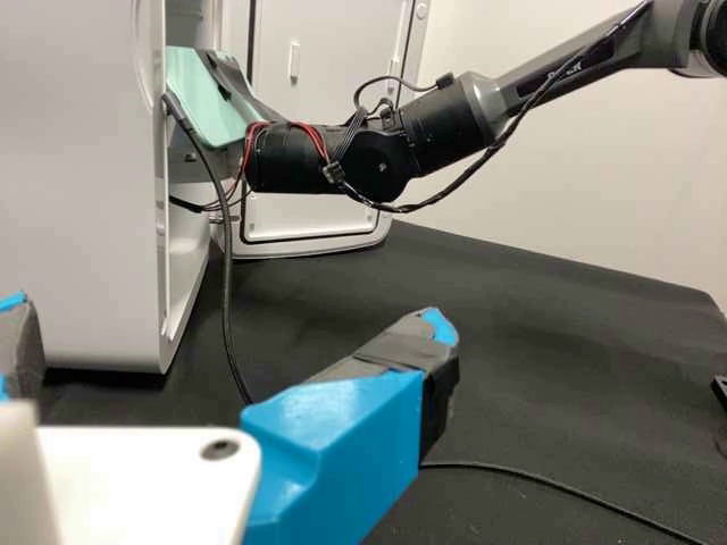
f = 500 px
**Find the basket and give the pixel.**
Not visible.

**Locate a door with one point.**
(318, 114)

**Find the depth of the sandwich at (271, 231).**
Not in frame.

